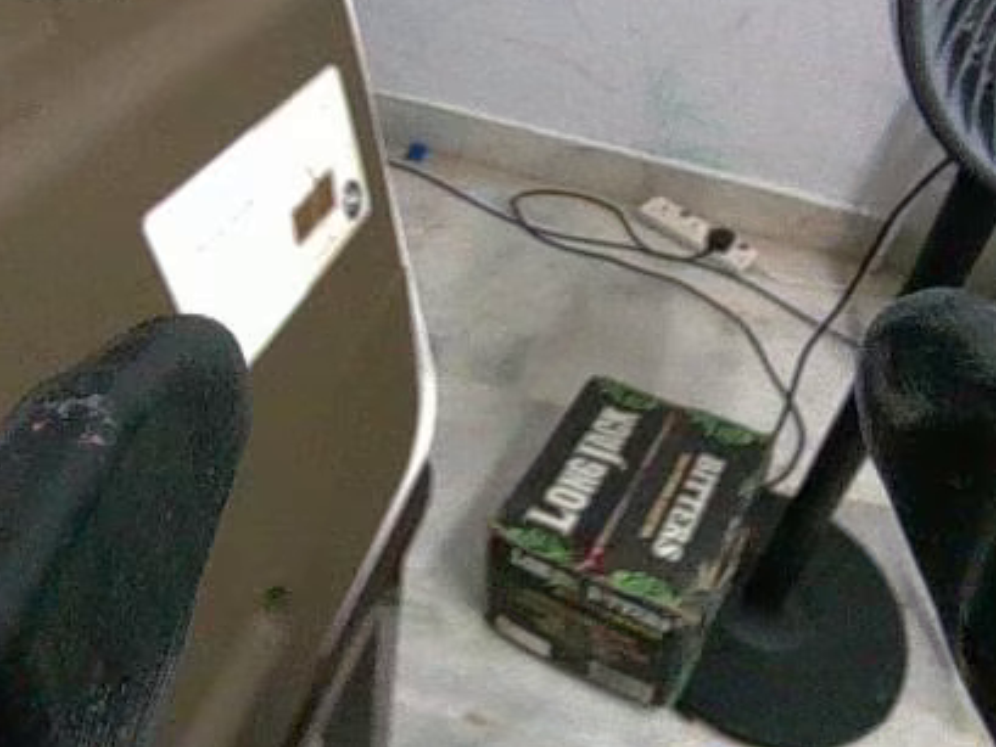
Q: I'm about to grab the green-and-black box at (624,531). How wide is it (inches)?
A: 7.6 inches
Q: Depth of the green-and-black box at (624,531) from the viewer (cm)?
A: 84.0 centimeters
